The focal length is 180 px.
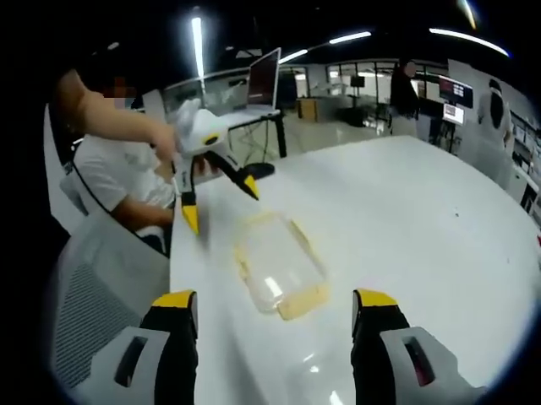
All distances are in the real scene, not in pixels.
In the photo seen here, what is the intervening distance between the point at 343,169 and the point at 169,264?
0.489 metres

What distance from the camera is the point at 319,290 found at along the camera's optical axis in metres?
0.212

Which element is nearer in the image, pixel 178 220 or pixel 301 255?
pixel 301 255

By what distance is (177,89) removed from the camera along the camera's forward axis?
322.0cm

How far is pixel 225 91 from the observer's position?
3.435m

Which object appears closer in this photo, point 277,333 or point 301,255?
point 277,333

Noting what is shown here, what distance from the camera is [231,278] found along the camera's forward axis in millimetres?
246

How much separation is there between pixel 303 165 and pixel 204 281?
0.416 m

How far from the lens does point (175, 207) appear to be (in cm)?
42.7

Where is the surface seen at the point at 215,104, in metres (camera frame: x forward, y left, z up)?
(3.575, 1.365, 2.469)

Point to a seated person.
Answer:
(118, 169)

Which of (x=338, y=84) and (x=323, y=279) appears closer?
(x=323, y=279)

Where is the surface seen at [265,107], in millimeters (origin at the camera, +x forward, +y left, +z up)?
(579, 31, 367)

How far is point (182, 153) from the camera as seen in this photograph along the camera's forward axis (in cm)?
24.4

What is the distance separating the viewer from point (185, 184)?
0.254 meters

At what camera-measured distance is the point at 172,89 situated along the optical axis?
10.413 ft

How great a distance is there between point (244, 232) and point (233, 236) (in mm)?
22

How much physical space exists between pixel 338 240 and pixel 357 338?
223 mm
